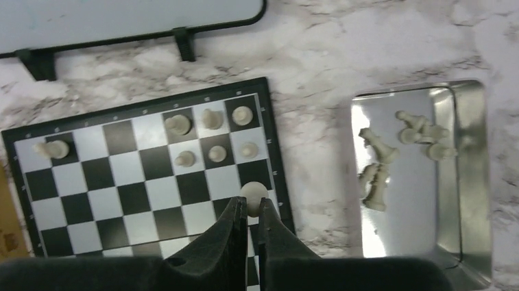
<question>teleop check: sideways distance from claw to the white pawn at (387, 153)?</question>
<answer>Right: 0.12 m</answer>
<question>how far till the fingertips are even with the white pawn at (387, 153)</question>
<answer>0.11 m</answer>
